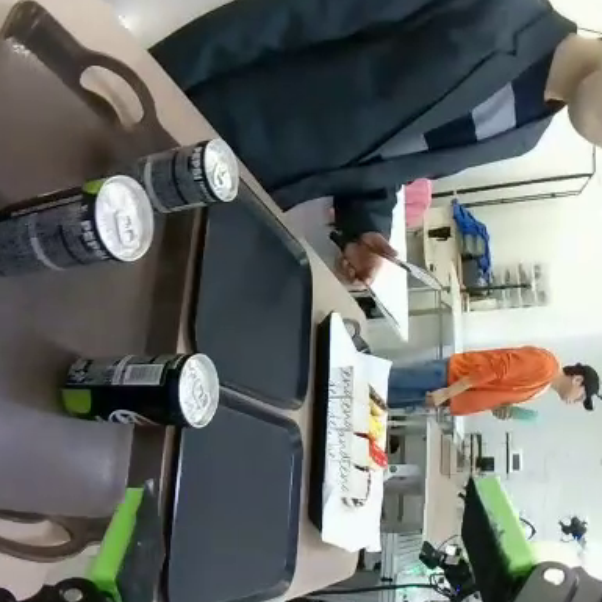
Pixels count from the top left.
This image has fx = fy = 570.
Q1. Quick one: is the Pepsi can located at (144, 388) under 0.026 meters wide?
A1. No

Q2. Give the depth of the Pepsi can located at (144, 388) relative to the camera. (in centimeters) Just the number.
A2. 37.7

